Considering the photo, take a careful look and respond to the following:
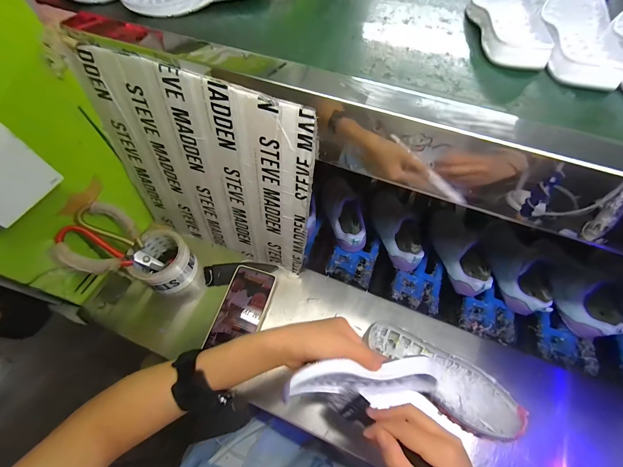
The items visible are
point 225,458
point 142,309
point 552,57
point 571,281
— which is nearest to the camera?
point 552,57

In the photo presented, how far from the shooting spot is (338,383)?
35.8 cm

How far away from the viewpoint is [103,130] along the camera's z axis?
43.1cm

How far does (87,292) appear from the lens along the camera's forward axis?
50.8 centimetres

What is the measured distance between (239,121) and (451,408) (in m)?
0.491

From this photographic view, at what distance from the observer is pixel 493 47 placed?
0.312 metres

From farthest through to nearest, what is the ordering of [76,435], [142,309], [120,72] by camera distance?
[142,309] > [120,72] > [76,435]

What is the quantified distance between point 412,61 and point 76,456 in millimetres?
524

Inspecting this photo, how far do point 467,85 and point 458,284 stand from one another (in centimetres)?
39.7

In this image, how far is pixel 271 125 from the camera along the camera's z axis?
0.306 metres

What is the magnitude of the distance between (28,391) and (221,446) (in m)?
1.165

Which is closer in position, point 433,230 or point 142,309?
point 433,230

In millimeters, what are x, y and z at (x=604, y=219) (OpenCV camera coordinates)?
(607, -29, 569)

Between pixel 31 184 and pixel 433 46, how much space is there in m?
0.509

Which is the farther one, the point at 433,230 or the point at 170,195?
the point at 433,230

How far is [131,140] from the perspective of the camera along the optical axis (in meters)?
0.423

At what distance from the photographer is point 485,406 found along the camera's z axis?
417 mm

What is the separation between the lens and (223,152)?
0.371 meters

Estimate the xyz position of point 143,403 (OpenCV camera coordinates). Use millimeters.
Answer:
(-181, 183, 297)

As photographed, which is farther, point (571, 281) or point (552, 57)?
point (571, 281)

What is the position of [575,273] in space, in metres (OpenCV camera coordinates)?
(0.498, 0.075, 0.518)

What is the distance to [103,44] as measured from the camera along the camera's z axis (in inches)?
12.93

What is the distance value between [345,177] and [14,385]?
1472 millimetres
